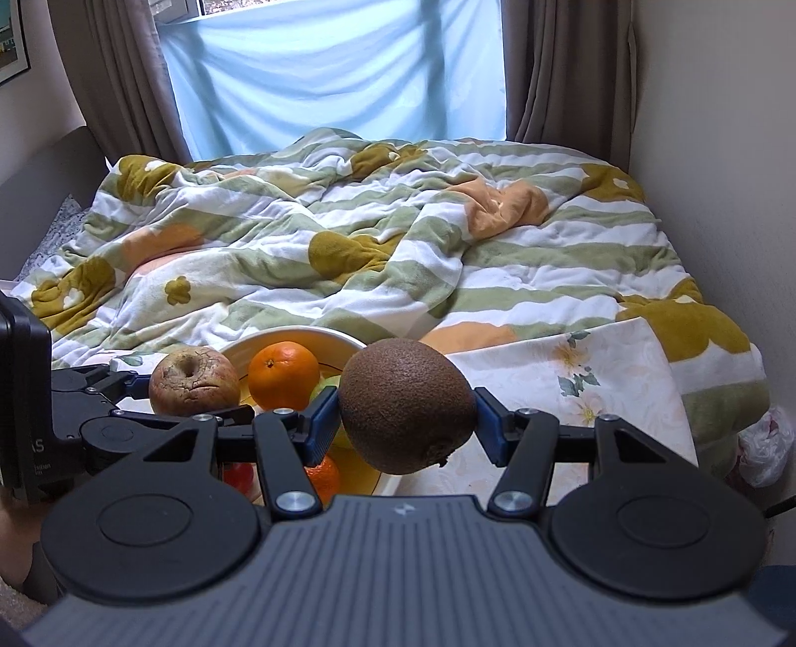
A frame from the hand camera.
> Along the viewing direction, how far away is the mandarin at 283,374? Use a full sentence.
In camera coordinates, the mandarin at 283,374 has a depth of 25.2 cm.
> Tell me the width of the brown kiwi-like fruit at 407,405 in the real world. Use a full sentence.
The real width of the brown kiwi-like fruit at 407,405 is roughly 4.4 cm.
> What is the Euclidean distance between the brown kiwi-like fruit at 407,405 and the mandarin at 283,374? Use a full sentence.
The estimated distance from the mandarin at 283,374 to the brown kiwi-like fruit at 407,405 is 16.6 cm.
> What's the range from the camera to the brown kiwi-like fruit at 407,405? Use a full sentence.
Seen from the camera, the brown kiwi-like fruit at 407,405 lies at a depth of 11.1 cm.
